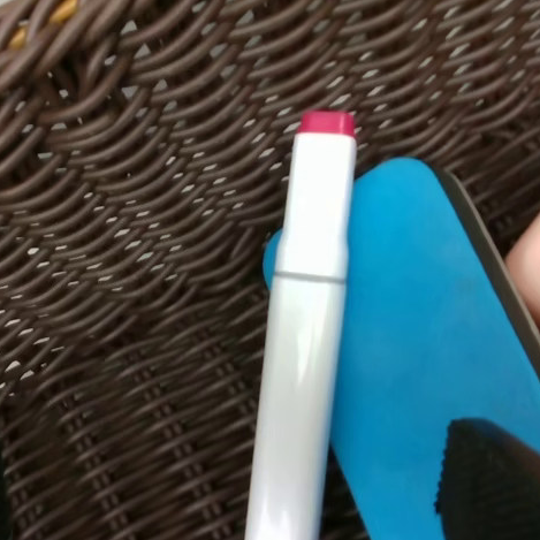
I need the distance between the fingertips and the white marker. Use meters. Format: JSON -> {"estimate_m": 0.034}
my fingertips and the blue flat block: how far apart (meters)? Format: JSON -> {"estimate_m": 0.051}
